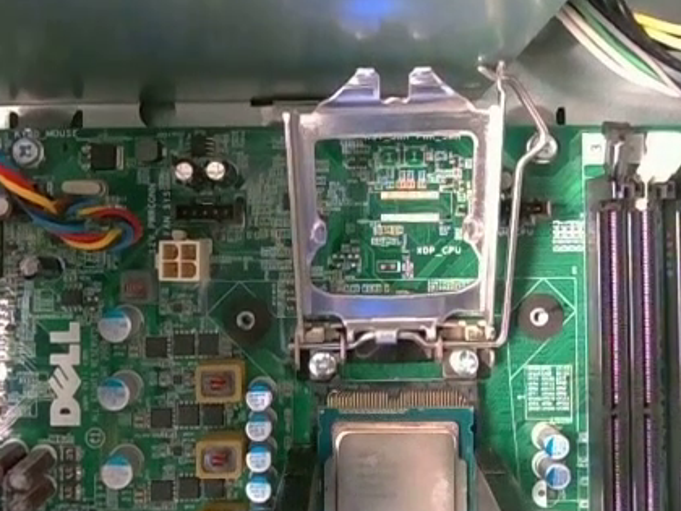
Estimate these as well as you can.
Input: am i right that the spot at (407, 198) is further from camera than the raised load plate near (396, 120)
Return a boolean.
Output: true
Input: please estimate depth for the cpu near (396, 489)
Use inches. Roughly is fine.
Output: 6 in
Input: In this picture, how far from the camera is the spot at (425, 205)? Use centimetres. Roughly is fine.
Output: 16 cm
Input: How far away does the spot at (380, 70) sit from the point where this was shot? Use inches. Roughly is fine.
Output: 6 in
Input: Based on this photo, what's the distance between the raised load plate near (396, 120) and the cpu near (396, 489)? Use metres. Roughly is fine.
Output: 0.09 m
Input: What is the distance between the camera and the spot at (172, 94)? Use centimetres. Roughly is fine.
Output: 16 cm
